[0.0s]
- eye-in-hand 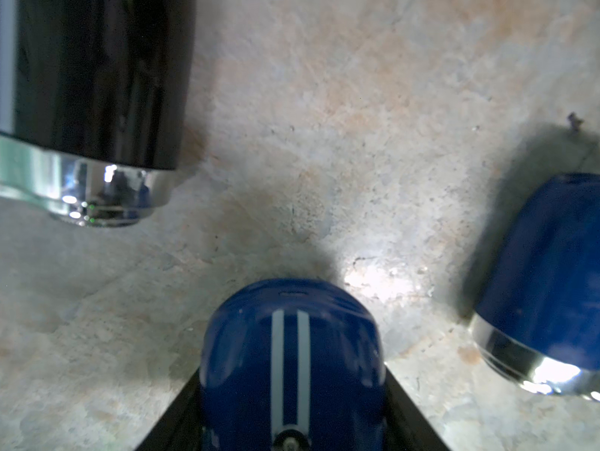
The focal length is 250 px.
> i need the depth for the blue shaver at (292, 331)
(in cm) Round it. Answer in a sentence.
Seen from the camera, the blue shaver at (292, 331) lies at a depth of 7 cm.
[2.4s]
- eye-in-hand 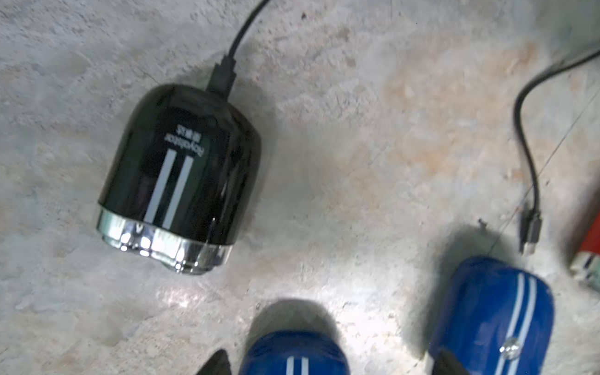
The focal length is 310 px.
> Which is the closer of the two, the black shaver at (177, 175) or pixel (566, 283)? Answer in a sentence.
Between pixel (566, 283) and the black shaver at (177, 175), the nearer to the camera turns out to be the black shaver at (177, 175).
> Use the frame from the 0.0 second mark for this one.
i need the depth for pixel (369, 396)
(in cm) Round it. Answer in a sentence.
The distance from the camera to pixel (369, 396) comes out to 7 cm.
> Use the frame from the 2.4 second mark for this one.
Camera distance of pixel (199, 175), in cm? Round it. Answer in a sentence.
Looking through the camera, pixel (199, 175) is about 13 cm away.
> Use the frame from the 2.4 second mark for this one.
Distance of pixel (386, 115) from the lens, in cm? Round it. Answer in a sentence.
The distance between the lens and pixel (386, 115) is 16 cm.
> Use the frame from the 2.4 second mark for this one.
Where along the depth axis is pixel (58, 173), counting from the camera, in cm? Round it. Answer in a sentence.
From where the picture was taken, pixel (58, 173) is about 16 cm away.
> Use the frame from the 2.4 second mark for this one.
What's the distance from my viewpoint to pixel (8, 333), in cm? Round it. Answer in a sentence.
Pixel (8, 333) lies at roughly 16 cm from the camera.
